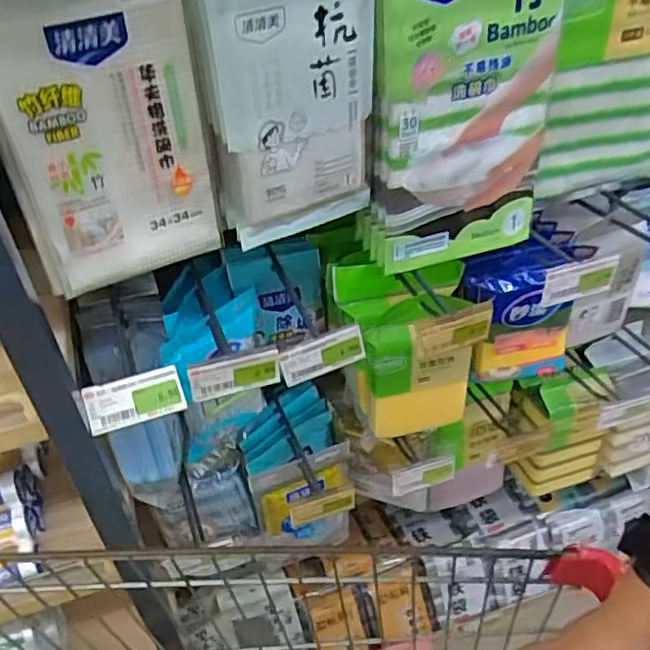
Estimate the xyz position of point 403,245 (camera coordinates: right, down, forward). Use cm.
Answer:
(7.6, -7.6, 65.6)

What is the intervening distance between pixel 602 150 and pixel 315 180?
357 mm

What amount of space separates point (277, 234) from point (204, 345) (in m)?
0.151

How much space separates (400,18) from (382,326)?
286 mm

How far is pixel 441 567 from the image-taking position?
112.5 centimetres

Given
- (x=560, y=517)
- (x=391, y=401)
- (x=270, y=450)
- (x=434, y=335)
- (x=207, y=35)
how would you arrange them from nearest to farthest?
1. (x=207, y=35)
2. (x=434, y=335)
3. (x=391, y=401)
4. (x=270, y=450)
5. (x=560, y=517)

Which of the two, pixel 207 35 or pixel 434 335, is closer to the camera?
pixel 207 35

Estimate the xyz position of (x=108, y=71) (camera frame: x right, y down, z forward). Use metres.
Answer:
(-0.159, -0.182, 0.484)

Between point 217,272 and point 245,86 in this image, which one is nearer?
point 245,86

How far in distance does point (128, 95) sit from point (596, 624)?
1.684ft

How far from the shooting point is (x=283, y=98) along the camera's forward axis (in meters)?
0.530

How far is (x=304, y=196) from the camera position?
59.4cm

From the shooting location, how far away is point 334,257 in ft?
2.561

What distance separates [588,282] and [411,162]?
21.6 cm

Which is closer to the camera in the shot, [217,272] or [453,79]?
[453,79]

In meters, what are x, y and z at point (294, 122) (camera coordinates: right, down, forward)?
(-0.027, -0.162, 0.545)

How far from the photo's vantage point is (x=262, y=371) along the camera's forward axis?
0.585 metres

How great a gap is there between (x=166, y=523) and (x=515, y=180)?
62.9 cm

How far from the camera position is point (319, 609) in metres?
1.085

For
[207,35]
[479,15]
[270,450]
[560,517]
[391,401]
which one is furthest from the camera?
[560,517]

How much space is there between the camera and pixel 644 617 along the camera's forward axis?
16.68 inches

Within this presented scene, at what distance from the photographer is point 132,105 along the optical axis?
50.8 centimetres

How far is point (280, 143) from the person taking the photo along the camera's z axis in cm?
55.1
